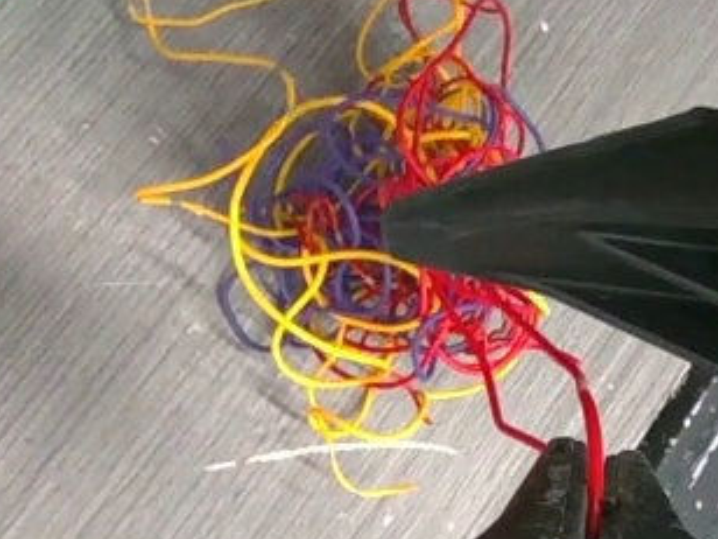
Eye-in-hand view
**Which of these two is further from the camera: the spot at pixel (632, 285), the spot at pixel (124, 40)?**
spot at pixel (124, 40)

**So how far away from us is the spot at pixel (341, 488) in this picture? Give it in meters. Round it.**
0.32

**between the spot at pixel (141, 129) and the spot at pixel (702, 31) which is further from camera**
spot at pixel (702, 31)

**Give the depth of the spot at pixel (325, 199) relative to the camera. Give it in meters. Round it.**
0.31

